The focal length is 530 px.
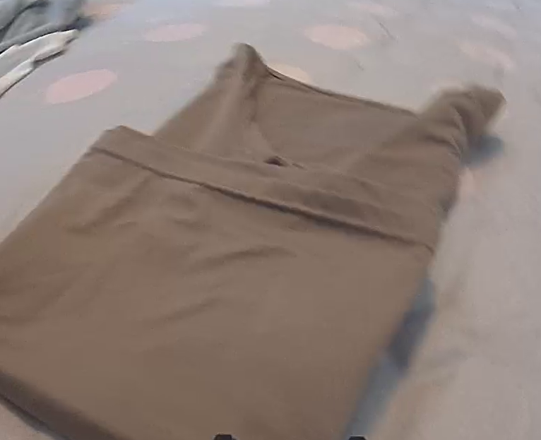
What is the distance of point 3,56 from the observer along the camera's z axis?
505 mm

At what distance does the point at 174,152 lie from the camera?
335 mm

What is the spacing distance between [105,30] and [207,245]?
1.494 feet

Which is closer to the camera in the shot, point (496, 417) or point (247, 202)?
point (496, 417)

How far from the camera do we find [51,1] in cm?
57.2

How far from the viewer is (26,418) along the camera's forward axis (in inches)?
8.18

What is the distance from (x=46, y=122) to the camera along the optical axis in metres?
0.423

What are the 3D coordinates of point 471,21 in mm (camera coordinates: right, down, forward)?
(268, -285, 662)

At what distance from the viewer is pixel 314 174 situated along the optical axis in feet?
0.999

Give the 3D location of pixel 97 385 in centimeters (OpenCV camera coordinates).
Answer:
(-7.5, 6.8, 20.9)

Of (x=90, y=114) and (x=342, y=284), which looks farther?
(x=90, y=114)

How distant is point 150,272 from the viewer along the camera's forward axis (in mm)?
259

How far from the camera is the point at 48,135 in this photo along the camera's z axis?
1.331 feet

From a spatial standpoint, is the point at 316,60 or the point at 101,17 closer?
the point at 316,60

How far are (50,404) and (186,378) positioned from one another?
6.1 centimetres

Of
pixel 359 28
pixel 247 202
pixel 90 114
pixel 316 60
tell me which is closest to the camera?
pixel 247 202

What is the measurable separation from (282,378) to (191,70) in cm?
35.7

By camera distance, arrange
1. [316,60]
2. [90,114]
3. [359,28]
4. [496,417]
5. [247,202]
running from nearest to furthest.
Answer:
[496,417] < [247,202] < [90,114] < [316,60] < [359,28]

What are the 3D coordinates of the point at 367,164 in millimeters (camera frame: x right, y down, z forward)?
(60, -36, 330)

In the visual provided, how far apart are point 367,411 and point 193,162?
185 mm

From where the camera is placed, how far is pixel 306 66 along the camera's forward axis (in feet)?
1.629

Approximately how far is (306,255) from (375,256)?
0.034 meters

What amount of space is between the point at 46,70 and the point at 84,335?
1.281 ft
